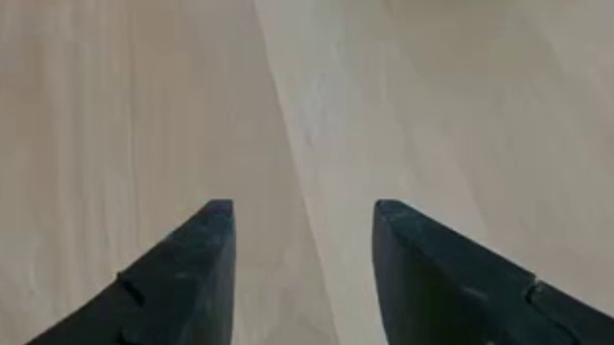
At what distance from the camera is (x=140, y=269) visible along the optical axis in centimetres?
7.7

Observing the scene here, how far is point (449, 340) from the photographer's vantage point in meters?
0.080

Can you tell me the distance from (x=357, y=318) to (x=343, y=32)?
103 mm

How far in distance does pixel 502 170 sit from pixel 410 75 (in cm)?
4.3

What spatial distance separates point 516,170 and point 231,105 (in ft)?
0.283

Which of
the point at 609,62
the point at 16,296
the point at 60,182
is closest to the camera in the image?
the point at 16,296

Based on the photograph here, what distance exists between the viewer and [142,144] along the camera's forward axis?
0.622ft

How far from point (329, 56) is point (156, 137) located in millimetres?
65

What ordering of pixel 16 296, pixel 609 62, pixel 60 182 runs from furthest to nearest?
pixel 609 62
pixel 60 182
pixel 16 296

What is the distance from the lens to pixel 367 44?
218 millimetres

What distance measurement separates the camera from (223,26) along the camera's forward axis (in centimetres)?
22.1

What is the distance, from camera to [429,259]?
8.4 centimetres

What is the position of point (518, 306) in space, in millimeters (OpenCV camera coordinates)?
(22, 14, 72)

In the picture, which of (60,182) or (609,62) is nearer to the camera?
(60,182)

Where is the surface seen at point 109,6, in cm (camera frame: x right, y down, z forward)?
(-7.3, -6.1, 22.5)

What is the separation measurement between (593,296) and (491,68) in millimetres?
79

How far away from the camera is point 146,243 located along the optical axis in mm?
170

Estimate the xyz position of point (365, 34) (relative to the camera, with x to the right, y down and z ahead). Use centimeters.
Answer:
(2.0, -4.8, 22.0)

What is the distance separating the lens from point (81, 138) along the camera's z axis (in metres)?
0.190

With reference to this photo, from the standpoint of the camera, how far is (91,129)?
192 mm

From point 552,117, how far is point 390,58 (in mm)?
53

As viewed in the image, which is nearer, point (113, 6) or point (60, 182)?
point (60, 182)
